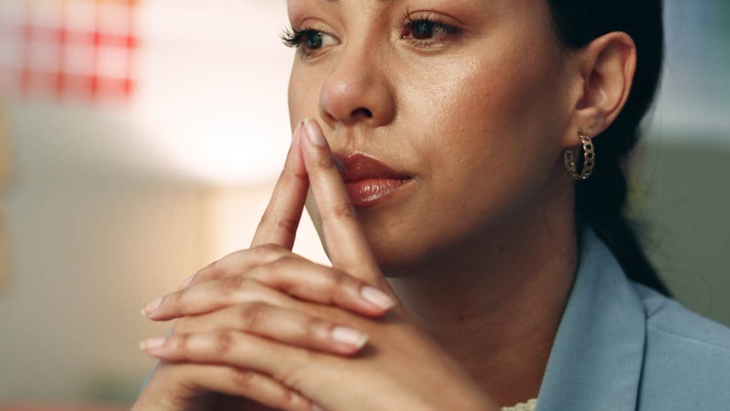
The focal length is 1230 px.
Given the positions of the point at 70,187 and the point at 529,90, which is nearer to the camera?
the point at 529,90

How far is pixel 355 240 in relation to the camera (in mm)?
1009

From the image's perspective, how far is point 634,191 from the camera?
60.6 inches

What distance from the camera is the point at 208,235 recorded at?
9.39 feet

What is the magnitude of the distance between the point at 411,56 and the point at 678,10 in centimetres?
236

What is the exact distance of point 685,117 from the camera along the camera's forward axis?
340 cm

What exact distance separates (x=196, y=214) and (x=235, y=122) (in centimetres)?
23

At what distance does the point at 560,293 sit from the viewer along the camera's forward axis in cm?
127

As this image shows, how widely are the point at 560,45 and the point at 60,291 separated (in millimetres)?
1766

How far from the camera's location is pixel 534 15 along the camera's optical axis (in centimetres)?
115

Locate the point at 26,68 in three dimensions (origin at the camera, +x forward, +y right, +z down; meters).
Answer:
(2.70, -0.73, -0.29)

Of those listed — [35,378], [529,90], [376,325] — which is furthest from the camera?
[35,378]

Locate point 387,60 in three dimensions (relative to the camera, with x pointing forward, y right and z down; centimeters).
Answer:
(110, 2, -13)

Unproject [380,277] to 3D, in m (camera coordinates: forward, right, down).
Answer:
(0.99, 0.01, 0.06)

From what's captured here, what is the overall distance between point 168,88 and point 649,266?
1.64 metres

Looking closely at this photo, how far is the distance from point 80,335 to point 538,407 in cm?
174

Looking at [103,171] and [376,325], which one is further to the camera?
[103,171]

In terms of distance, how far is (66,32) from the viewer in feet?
9.02

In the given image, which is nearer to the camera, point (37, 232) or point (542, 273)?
point (542, 273)

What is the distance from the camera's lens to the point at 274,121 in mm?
2926

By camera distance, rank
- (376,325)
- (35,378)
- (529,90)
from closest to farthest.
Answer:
1. (376,325)
2. (529,90)
3. (35,378)

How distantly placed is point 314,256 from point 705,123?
1.35m

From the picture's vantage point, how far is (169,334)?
3.36 ft
